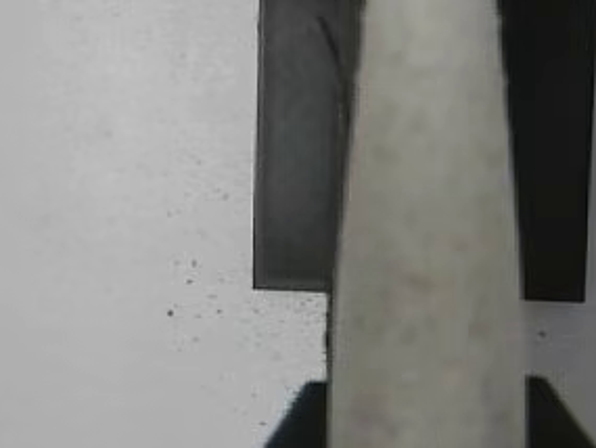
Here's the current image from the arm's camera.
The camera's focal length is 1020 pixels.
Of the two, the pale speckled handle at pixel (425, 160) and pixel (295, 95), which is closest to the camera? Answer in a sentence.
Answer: The pale speckled handle at pixel (425, 160) and pixel (295, 95) differ in depth, and the closer of them is the pale speckled handle at pixel (425, 160).
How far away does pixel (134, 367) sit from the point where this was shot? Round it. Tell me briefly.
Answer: The camera sees pixel (134, 367) at a depth of 10 in.
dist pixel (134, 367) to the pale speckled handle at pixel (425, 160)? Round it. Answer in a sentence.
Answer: distance from pixel (134, 367) to the pale speckled handle at pixel (425, 160) is roughly 7 in
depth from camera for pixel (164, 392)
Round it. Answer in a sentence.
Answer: The estimated depth of pixel (164, 392) from the camera is 10 in.
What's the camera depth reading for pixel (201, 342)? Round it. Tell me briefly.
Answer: Looking through the camera, pixel (201, 342) is about 10 in away.
